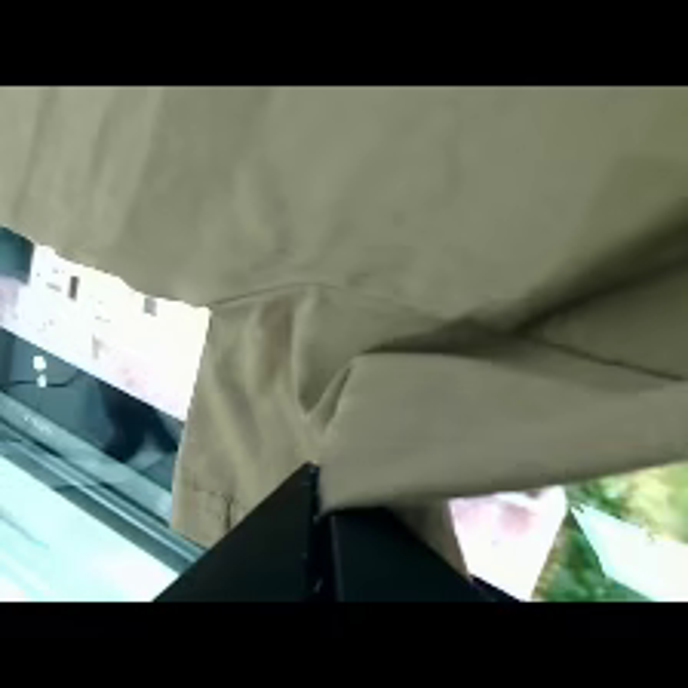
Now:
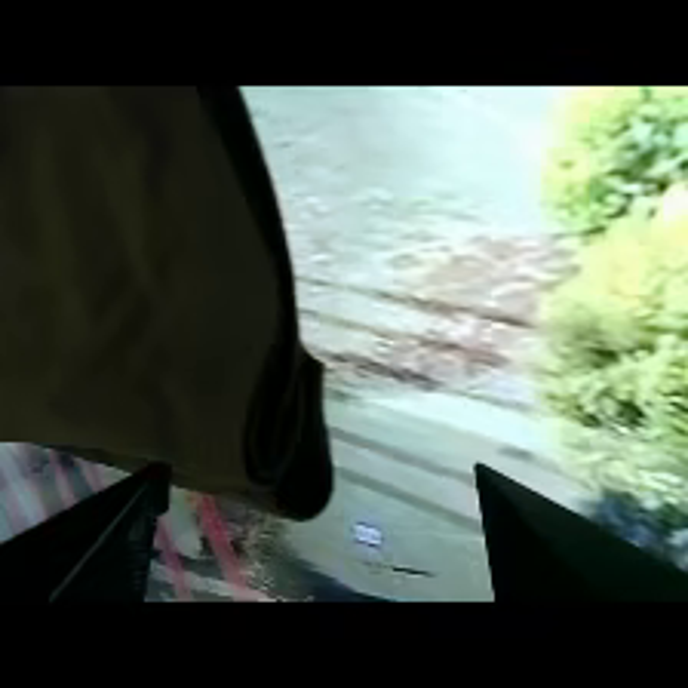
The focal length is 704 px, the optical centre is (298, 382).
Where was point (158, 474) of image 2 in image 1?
on the gripper
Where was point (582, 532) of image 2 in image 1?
on the gripper
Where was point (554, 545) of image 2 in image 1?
on the gripper
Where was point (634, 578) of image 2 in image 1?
on the gripper
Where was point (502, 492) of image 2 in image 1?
on the gripper
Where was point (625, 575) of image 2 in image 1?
on the gripper
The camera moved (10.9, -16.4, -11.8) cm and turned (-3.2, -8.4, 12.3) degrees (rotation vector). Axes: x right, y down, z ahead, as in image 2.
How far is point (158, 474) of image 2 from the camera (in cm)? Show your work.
Match in image 1: it moves with the camera, so can't triangulate
Estimated depth ≈ 16.2 cm
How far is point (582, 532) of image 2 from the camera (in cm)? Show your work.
Match in image 1: it moves with the camera, so can't triangulate
Estimated depth ≈ 12.6 cm
